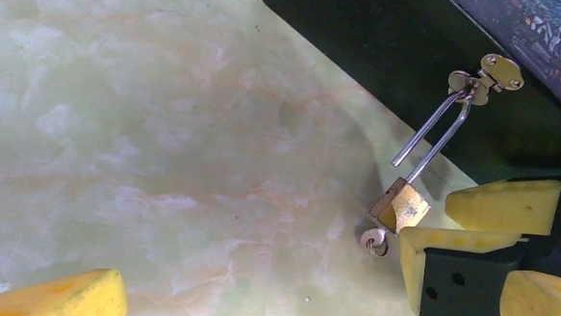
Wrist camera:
> Gripper-frame vertical error to the small brass hasp at 496,75? (in inches)
0.6 inches up
> Tell me whether the small brass hasp at 496,75 is left or right of the end effector.
right
> Give me the range from the camera to the small brass hasp at 496,75. (in inches)
approximately 6.9 inches
